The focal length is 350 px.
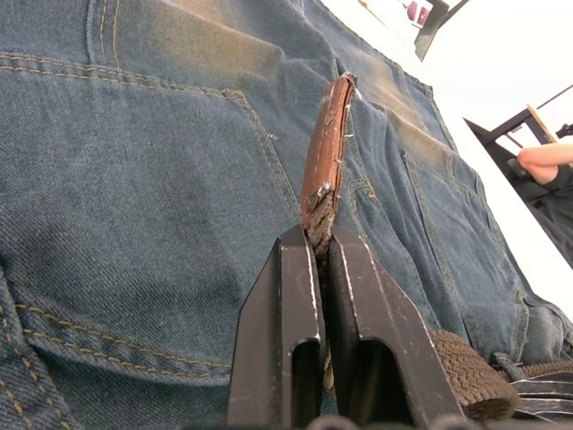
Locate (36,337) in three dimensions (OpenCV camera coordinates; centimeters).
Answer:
(-7.3, 3.7, 10.4)

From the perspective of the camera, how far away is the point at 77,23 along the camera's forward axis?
18.1cm

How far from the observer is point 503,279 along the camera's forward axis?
1.157ft

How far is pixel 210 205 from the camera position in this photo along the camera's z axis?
17.5cm

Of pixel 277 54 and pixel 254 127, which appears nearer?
pixel 254 127

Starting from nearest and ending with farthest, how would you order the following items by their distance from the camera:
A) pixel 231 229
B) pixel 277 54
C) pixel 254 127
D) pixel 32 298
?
pixel 32 298 → pixel 231 229 → pixel 254 127 → pixel 277 54

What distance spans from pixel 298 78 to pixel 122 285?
0.214m

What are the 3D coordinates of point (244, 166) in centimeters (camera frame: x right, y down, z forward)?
(-2.3, -2.7, 20.5)

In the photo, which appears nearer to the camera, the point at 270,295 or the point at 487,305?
the point at 270,295

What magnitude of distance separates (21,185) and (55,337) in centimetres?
5.6

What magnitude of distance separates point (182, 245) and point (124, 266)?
0.028 metres

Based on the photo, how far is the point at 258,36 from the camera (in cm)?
29.6

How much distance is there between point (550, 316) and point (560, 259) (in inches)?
11.68

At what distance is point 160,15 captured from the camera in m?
0.216

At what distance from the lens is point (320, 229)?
0.274 feet

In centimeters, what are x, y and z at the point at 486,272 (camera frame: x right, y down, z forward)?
(20.0, 6.0, 34.4)

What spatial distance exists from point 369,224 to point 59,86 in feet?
0.636

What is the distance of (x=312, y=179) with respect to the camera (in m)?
0.086

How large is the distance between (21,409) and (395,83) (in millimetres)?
507

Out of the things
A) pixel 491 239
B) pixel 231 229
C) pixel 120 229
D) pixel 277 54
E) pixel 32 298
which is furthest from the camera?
pixel 491 239

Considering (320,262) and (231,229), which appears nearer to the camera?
(320,262)

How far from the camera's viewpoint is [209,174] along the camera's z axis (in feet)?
0.610

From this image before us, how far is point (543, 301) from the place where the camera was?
14.13 inches
